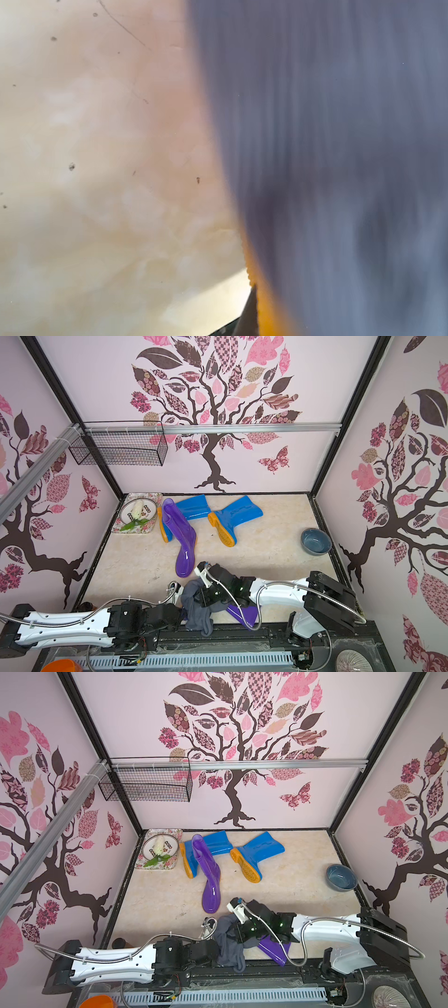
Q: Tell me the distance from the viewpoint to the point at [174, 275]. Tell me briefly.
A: Along the camera's viewing axis, the point at [174, 275] is 149 mm out.
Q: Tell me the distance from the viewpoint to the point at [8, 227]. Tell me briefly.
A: Along the camera's viewing axis, the point at [8, 227] is 141 mm out.
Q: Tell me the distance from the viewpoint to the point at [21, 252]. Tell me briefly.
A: Along the camera's viewing axis, the point at [21, 252] is 142 mm out.
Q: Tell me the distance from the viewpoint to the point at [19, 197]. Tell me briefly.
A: Along the camera's viewing axis, the point at [19, 197] is 141 mm out.
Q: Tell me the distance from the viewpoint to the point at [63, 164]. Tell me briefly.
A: Along the camera's viewing axis, the point at [63, 164] is 141 mm out.
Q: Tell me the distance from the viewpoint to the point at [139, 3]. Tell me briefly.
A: Along the camera's viewing axis, the point at [139, 3] is 139 mm out.
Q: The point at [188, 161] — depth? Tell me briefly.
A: The estimated depth of the point at [188, 161] from the camera is 146 mm.
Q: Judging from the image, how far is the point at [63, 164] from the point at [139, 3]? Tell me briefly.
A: From the point at [63, 164] to the point at [139, 3] it is 70 mm.
